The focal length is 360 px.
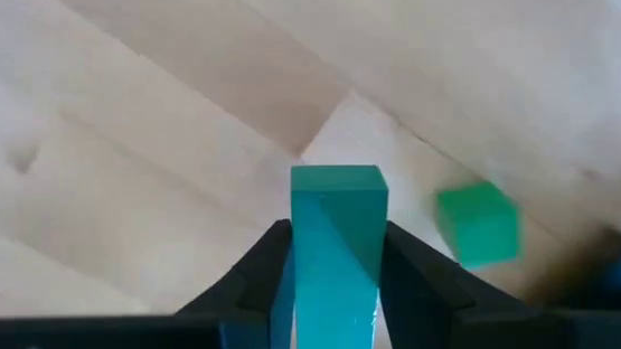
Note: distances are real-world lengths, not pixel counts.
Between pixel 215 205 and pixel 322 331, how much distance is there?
0.120m

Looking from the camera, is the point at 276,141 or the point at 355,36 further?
the point at 276,141

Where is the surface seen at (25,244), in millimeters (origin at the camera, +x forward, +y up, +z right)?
(214, -43, -174)

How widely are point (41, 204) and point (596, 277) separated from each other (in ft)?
1.050

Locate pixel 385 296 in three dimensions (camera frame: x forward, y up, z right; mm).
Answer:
(92, -31, 19)

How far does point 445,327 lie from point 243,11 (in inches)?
5.98

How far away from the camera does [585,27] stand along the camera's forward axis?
0.559 ft

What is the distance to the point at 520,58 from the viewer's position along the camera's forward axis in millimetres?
175

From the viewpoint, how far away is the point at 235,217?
0.209 metres

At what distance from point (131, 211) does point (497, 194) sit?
0.663 feet

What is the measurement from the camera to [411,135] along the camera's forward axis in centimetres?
19.0

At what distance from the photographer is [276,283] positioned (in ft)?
0.217

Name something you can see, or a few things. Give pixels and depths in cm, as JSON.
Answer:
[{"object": "green block", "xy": [333, 205], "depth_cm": 8.7}]

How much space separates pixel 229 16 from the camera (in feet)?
0.540

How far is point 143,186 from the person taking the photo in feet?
0.654

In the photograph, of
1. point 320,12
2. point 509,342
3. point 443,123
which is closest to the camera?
point 509,342

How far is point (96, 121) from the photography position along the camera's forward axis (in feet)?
0.601

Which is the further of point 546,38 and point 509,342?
point 546,38
